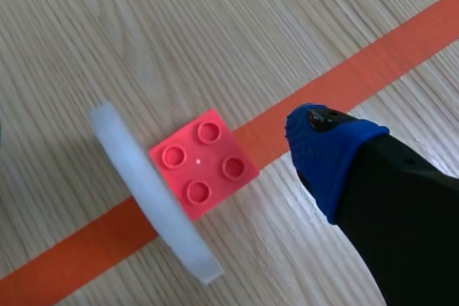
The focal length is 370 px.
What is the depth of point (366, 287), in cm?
15.0
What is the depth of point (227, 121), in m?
0.167
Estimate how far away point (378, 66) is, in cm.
17.3
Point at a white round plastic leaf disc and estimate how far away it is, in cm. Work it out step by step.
Location: (156, 201)
Edge pixels: (94, 109), (210, 280)
Span in the image = √((210 - 94)² + (280 - 109)²) = 207 px
Physical span ≈ 8.8 cm
Depth = focal length · physical span / span in the image = 370 · 8.8 / 207 = 15.7 cm
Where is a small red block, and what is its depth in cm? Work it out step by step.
Location: (201, 161)
Edge pixels: (179, 130), (226, 197)
Span in the image = √((226 - 179)² + (197 - 130)²) = 82 px
Physical span ≈ 3.5 cm
Depth = focal length · physical span / span in the image = 370 · 3.5 / 82 = 15.8 cm
